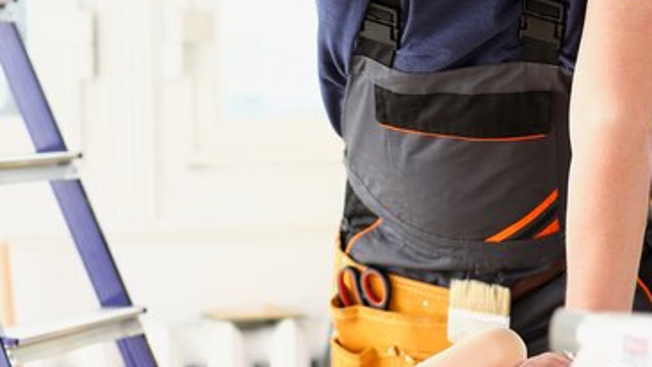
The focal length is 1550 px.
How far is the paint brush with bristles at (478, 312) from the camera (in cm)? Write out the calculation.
Edges: (454, 280), (454, 344)
Real size ≈ 8.3 cm
Apparent size = 344 - 280 = 64 px
Distance from the camera = focal length * real size / apparent size = 1550 * 8.3 / 64 = 201.0 cm
